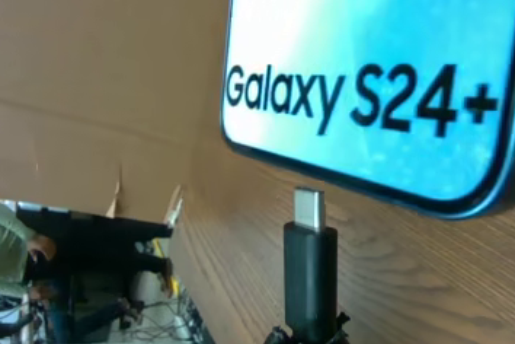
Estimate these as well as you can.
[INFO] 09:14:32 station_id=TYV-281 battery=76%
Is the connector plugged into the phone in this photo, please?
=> No, the connector is not plugged into the phone.
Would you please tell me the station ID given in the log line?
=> It's TYV-281.
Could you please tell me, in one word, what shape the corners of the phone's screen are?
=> Rounded
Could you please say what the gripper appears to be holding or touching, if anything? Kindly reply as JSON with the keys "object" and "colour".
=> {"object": "cable connector", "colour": "black with a silver metal tip"}
